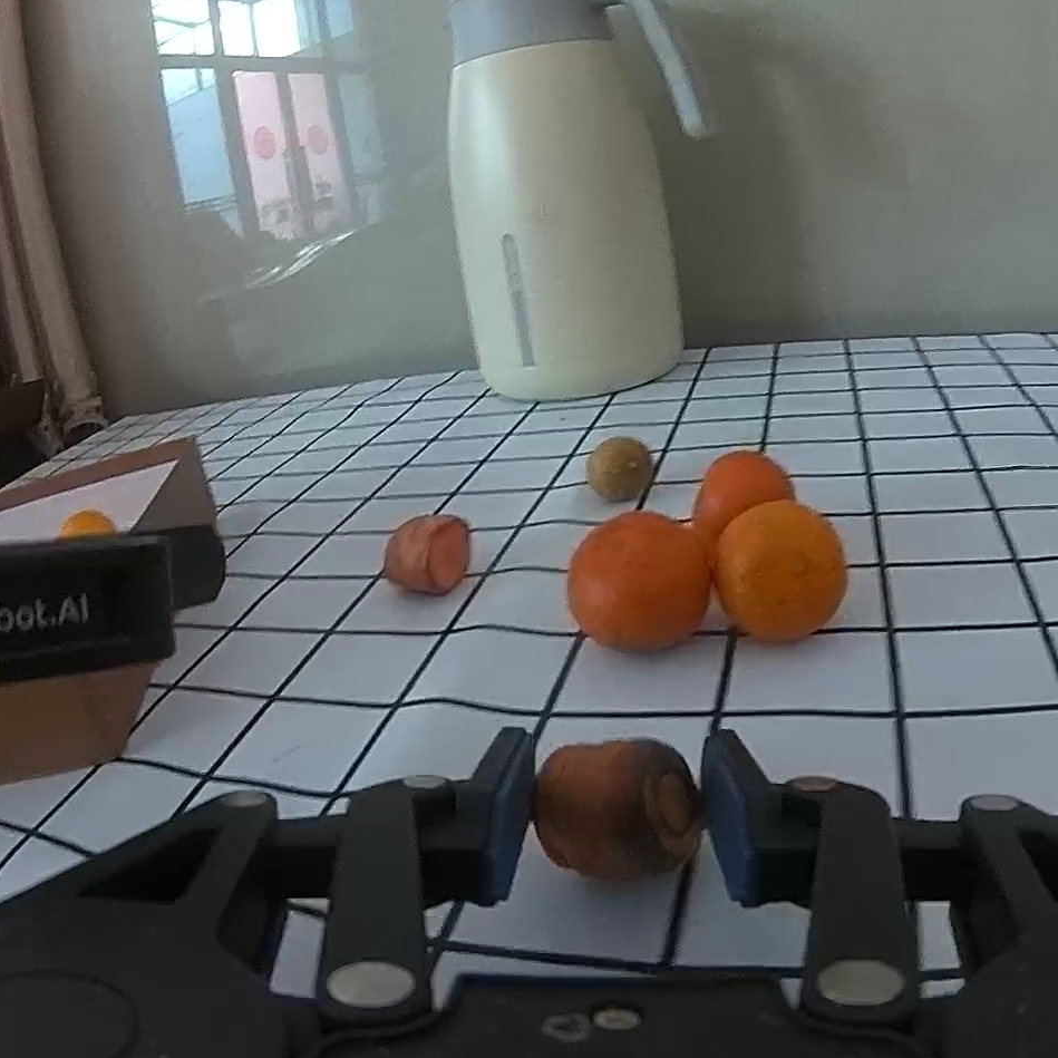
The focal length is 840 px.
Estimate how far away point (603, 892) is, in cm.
16.2
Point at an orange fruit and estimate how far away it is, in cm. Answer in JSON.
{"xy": [641, 575], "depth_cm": 22.7}
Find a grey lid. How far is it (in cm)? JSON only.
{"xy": [536, 2], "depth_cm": 39.7}
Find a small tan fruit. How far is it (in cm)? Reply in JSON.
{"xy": [623, 460], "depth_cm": 33.6}
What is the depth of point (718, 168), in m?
0.53
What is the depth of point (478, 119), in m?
0.43
